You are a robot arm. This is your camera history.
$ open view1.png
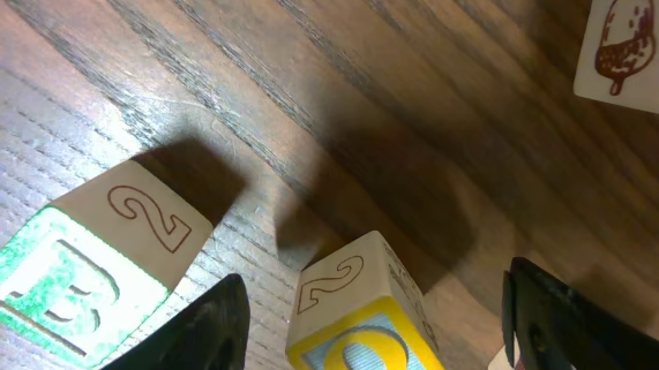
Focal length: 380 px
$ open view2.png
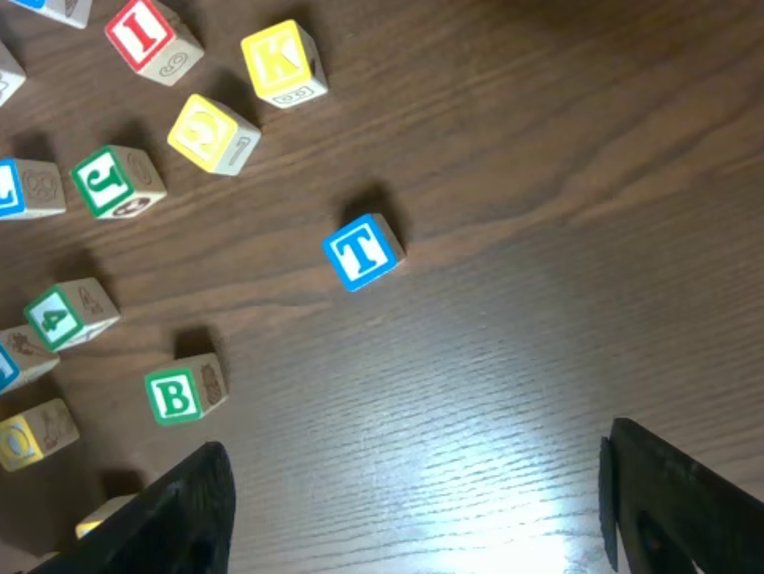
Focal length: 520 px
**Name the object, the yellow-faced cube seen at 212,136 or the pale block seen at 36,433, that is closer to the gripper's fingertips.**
the yellow-faced cube

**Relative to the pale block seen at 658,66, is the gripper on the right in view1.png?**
nope

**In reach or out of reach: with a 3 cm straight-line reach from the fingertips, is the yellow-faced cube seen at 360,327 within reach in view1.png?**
yep

